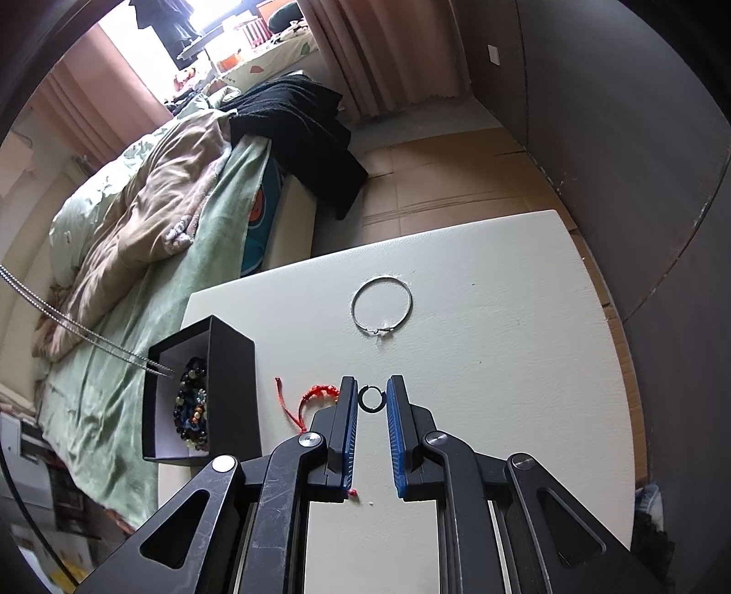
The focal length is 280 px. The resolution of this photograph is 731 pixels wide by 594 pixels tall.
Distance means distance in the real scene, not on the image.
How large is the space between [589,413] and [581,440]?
0.059ft

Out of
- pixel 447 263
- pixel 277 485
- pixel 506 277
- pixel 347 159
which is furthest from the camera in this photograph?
pixel 347 159

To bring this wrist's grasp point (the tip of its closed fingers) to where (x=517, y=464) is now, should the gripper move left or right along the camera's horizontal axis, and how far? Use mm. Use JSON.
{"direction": "right", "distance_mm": 38}

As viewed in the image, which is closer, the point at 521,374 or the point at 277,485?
the point at 277,485

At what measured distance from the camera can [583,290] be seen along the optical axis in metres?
0.17

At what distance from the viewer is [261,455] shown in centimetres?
19.9

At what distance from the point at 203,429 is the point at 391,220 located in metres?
0.83

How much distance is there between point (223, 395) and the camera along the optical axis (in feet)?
0.61

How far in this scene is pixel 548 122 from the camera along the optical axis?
595mm

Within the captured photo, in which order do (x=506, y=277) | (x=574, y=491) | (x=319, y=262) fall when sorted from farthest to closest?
1. (x=319, y=262)
2. (x=506, y=277)
3. (x=574, y=491)

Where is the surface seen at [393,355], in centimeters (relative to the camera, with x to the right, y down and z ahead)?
(1.7, 3.0, 20.5)

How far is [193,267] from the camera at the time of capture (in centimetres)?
37.4

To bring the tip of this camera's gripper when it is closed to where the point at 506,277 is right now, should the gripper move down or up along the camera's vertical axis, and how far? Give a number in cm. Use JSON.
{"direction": "up", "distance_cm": 6.5}

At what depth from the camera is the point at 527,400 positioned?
0.513 ft

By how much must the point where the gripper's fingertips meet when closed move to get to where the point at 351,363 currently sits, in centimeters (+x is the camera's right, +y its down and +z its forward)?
(-1.5, 0.2, 8.3)

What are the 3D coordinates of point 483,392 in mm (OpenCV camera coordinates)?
(75, 52, 170)

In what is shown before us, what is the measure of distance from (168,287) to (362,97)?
1.35 m

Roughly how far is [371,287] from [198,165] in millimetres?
601

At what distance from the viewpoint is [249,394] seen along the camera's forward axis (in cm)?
21.9

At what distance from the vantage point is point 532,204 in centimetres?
74.0

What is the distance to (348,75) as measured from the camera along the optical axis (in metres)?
1.02

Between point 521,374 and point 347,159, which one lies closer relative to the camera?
point 521,374

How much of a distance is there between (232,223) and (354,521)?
19.59 inches

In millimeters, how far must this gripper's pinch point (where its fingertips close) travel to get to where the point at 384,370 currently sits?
73

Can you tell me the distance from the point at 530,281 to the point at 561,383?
8.0 centimetres

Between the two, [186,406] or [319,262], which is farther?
[319,262]

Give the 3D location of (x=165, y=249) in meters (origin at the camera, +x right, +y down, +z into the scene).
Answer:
(-0.353, -0.112, 0.383)
